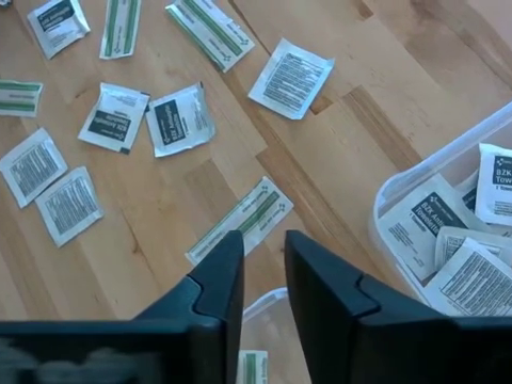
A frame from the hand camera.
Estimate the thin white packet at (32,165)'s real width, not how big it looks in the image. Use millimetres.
The thin white packet at (32,165): about 57 mm.
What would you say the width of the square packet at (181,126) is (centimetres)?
Probably around 5 cm.
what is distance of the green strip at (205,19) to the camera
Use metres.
Somewhere near 0.31 m.
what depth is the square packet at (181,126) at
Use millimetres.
I'd estimate 292 mm.
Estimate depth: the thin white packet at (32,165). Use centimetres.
Roughly 31 cm from the viewpoint.
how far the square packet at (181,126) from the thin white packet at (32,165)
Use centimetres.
14 cm
